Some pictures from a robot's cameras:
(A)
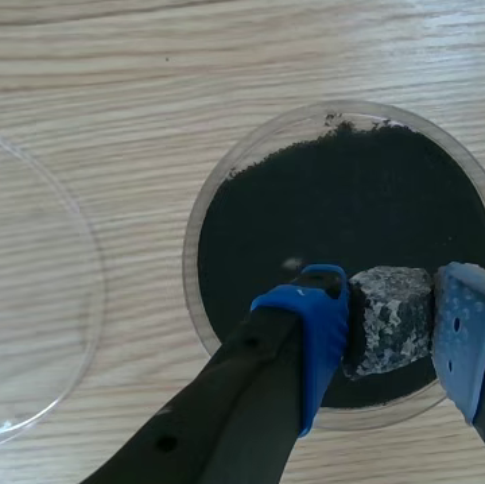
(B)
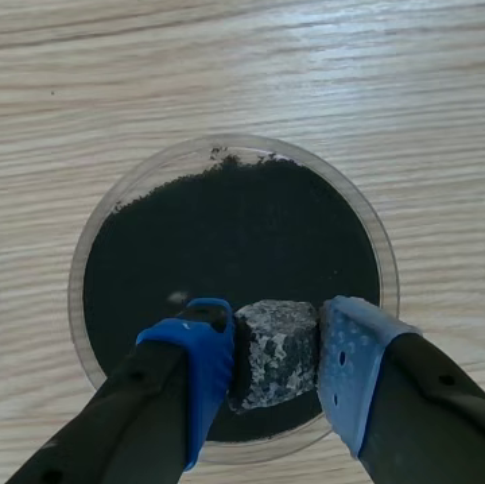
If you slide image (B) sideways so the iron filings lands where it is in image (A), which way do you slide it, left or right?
right

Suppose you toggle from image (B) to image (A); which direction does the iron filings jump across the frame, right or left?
right

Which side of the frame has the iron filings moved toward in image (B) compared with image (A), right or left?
left

